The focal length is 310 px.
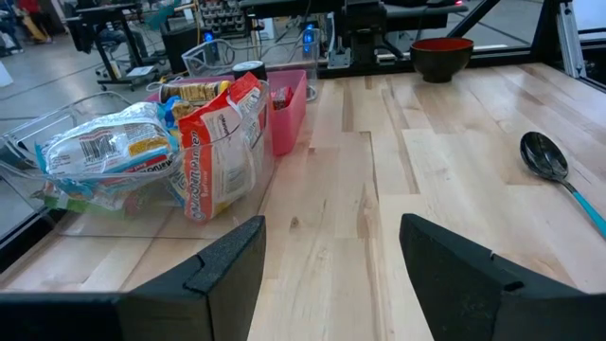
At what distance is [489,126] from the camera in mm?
431

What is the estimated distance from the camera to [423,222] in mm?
97

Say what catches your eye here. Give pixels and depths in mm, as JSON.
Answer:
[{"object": "bags", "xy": [222, 142], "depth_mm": 261}]

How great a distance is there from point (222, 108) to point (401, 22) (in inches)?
38.01

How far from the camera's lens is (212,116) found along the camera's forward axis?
0.831 feet

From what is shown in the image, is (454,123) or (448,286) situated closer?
(448,286)

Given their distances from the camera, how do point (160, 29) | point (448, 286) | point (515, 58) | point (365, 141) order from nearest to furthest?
point (448, 286) → point (365, 141) → point (515, 58) → point (160, 29)

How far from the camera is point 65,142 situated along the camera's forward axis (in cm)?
28.9

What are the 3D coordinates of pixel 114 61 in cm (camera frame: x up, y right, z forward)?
(123.9, -211.3, 335.0)

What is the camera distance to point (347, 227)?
29.2 centimetres

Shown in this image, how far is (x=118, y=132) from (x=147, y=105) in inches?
2.05

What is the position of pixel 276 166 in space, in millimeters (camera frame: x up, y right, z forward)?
(9, -37, 400)

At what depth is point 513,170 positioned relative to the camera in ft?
1.11

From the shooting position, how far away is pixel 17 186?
1.043 ft

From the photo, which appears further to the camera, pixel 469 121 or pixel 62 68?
pixel 62 68

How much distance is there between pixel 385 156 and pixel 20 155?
0.42m

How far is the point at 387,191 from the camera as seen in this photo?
331 mm

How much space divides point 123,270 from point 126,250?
26 millimetres
